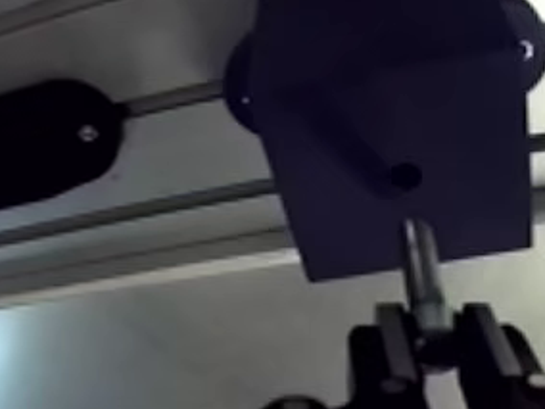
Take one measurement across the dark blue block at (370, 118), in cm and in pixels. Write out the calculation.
Actual size ≈ 7.5 cm
Edge pixels: (257, 137), (526, 94)
Apparent size = √((526 - 257)² + (137 - 94)²) = 272 px
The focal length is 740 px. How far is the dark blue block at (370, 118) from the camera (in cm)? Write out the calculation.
Depth = focal length · actual size / apparent size = 740 · 7.5 / 272 = 20.4 cm
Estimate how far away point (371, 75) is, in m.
0.188
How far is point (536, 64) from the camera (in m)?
0.246
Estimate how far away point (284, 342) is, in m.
0.363
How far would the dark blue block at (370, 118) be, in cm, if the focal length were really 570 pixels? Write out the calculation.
Depth = focal length · actual size / apparent size = 570 · 7.5 / 272 = 15.7 cm
